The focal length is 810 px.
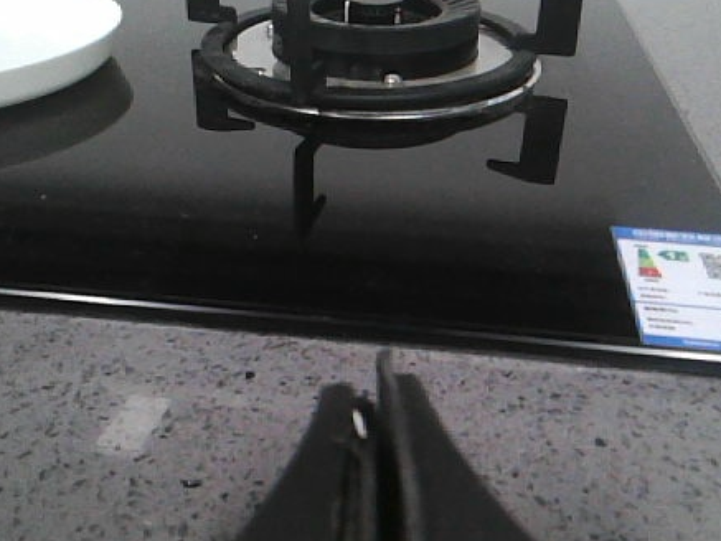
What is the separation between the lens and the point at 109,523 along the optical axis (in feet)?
0.591

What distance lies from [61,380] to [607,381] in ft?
0.481

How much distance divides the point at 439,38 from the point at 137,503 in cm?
27.2

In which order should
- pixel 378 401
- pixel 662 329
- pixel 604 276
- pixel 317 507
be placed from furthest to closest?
pixel 604 276
pixel 662 329
pixel 378 401
pixel 317 507

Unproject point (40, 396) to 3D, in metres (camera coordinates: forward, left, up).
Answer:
(0.213, 0.083, -0.032)

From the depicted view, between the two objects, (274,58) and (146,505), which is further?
(274,58)

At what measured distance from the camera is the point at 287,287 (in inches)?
9.80

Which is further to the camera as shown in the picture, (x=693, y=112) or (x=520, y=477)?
(x=693, y=112)

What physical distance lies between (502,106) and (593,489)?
8.91 inches

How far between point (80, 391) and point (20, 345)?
0.095 feet

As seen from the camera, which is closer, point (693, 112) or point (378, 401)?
point (378, 401)

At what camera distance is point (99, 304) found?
0.798 ft

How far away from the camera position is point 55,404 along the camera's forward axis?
21.1 cm

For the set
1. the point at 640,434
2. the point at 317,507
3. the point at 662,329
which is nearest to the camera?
the point at 317,507

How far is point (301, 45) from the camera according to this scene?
355 millimetres

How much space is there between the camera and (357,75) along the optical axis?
0.379 m

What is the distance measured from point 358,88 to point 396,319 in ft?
0.527

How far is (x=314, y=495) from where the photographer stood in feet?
0.276

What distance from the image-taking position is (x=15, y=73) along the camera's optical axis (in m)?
0.343

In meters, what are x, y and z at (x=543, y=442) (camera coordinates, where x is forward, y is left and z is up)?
(0.204, -0.045, -0.042)

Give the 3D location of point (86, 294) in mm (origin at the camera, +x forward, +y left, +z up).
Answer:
(245, 82, -7)

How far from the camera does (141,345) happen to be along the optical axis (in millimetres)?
232
